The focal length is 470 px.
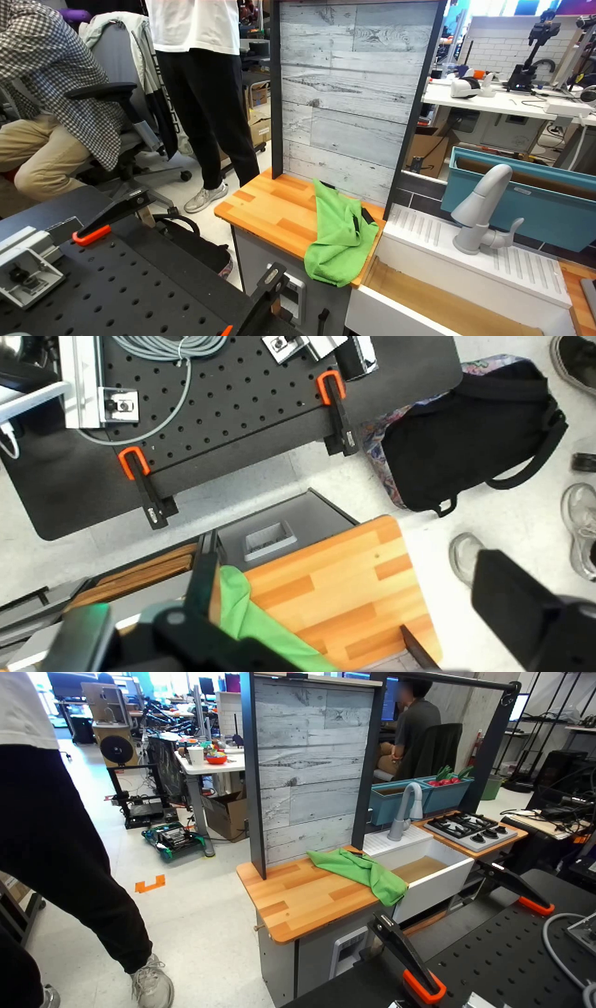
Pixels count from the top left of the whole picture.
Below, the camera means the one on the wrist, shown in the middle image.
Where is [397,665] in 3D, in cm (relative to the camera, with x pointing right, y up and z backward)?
(17.0, -27.9, -81.6)

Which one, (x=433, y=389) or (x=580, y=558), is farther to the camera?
(x=580, y=558)

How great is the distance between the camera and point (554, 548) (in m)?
1.477

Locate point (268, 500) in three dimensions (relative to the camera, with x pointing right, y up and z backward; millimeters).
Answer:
(-88, 10, -1373)

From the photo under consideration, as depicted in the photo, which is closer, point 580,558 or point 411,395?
point 411,395

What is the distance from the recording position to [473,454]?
121.4cm

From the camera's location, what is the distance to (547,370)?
138.4cm

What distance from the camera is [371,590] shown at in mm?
826

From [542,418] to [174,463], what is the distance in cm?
94.8

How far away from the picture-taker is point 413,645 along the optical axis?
2.603 ft

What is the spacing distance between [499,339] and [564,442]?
1.179 feet

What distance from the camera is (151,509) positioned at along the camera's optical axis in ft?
1.919

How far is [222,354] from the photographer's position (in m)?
0.588

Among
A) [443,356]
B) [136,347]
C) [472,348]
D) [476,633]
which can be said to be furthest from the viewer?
[476,633]

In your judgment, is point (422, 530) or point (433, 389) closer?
point (433, 389)

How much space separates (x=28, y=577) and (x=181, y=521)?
47.9 cm

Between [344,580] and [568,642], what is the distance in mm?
729

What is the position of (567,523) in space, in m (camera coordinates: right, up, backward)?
(0.803, -0.059, -1.456)

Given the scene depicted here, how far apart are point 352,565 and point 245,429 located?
331 mm

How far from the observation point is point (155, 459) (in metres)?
0.604

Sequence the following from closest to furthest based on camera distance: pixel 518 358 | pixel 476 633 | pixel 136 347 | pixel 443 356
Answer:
1. pixel 136 347
2. pixel 443 356
3. pixel 518 358
4. pixel 476 633

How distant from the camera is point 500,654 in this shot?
1.506m

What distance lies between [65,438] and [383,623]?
1.947 feet
